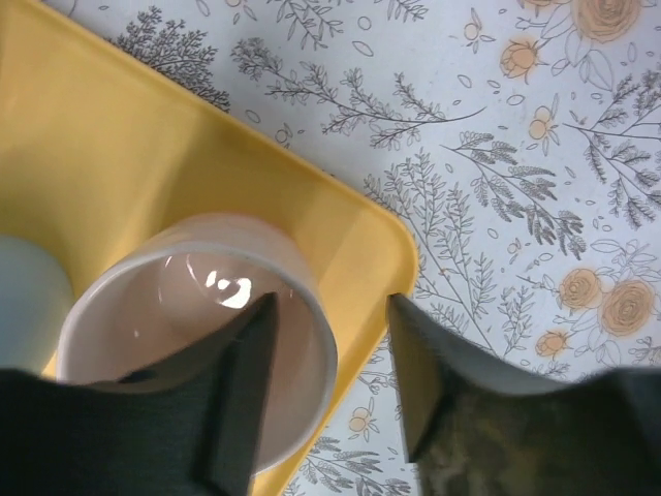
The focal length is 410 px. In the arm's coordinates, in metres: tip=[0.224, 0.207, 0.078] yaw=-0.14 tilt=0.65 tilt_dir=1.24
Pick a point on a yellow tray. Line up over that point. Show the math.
Yellow tray: at (114, 154)
Spot straight below the gripper: (315, 257)
Error right in the image ≈ -0.095 m
Error up in the image ≈ 0.054 m
Image right, in the arm's axes = (cos(yaw), sin(yaw)) = (cos(-0.14), sin(-0.14)) = (0.990, -0.140)
Image up, in the arm's axes = (-sin(yaw), cos(yaw)) = (0.140, 0.990)
Move = error right × image right + error up × image up = -0.095 × (0.990, -0.140) + 0.054 × (0.140, 0.990) = (-0.086, 0.067) m
New position = tip + move = (0.224, 0.207) + (-0.086, 0.067) = (0.138, 0.274) m
Distance to move = √((-0.086)² + 0.067²) = 0.109 m
Lined up to begin with (within 0.02 m)? 0.109 ≥ 0.02, so no
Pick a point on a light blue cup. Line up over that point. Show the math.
Light blue cup: at (35, 286)
Spot straight below the gripper: (315, 257)
Error right in the image ≈ -0.120 m
Error up in the image ≈ 0.001 m
Image right, in the arm's axes = (cos(yaw), sin(yaw)) = (cos(-0.14), sin(-0.14)) = (0.990, -0.140)
Image up, in the arm's axes = (-sin(yaw), cos(yaw)) = (0.140, 0.990)
Move = error right × image right + error up × image up = -0.120 × (0.990, -0.140) + 0.001 × (0.140, 0.990) = (-0.119, 0.018) m
New position = tip + move = (0.224, 0.207) + (-0.119, 0.018) = (0.105, 0.225) m
Distance to move = √((-0.119)² + 0.018²) = 0.120 m
Lined up to begin with (within 0.02 m)? 0.120 ≥ 0.02, so no
